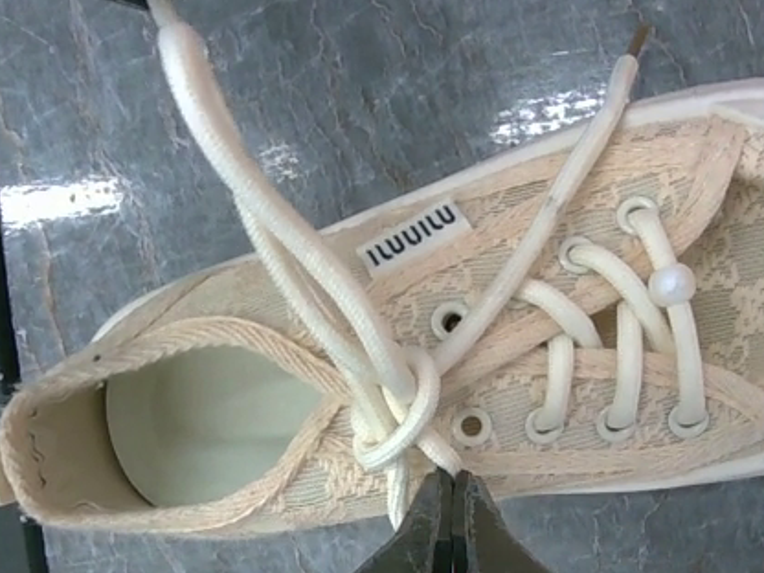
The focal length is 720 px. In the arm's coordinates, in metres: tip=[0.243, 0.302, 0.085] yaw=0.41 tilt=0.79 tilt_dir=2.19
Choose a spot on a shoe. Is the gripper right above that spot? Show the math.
Shoe: pixel (748, 278)
Going straight down, the gripper lands at: (505, 439)
Offset right in the picture ≈ 0.063 m
Offset up in the picture ≈ 0.046 m
Picture right, in the arm's axes = (cos(yaw), sin(yaw)) = (cos(0.41), sin(0.41)) = (0.917, 0.399)
Picture up, in the arm's axes = (-sin(yaw), cos(yaw)) = (-0.399, 0.917)
Move = offset right · picture right + offset up · picture up = 0.063 · (0.917, 0.399) + 0.046 · (-0.399, 0.917) = (0.039, 0.067) m
New position = tip + move = (0.243, 0.302) + (0.039, 0.067) = (0.282, 0.369) m
Distance to move = √(0.039² + 0.067²) = 0.078 m
Lined up (within 0.02 m)? 0.078 ≥ 0.02, so no
